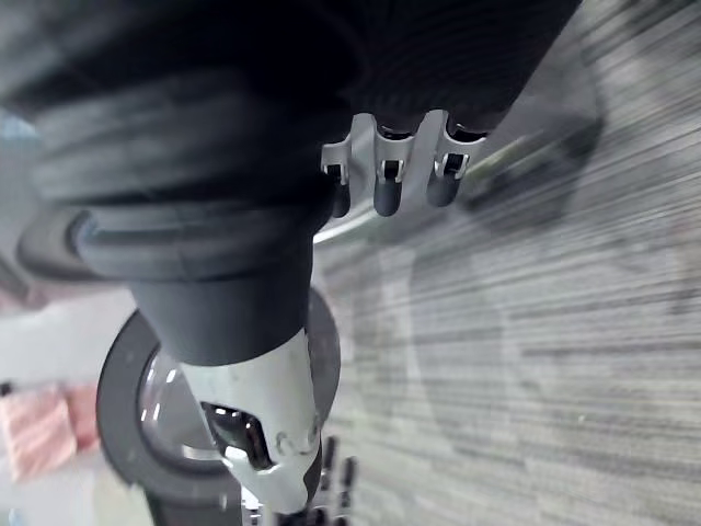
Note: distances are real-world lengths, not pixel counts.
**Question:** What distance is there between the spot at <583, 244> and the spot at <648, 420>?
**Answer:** 28.7cm.

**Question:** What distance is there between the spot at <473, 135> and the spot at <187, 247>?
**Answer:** 14.2cm.

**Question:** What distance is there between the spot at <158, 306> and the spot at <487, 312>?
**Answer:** 64.9cm.

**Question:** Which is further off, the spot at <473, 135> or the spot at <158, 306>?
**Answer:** The spot at <473, 135>.

